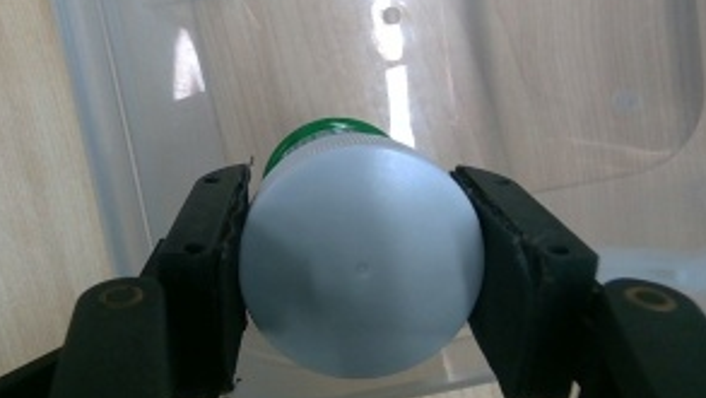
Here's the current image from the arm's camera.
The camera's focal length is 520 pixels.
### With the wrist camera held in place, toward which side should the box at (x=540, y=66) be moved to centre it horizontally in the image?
Left

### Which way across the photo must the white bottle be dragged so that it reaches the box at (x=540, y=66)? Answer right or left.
Right

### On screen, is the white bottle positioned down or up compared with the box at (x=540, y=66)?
Down

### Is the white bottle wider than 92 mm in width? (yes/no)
No

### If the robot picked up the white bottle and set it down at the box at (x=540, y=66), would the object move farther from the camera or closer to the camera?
Farther

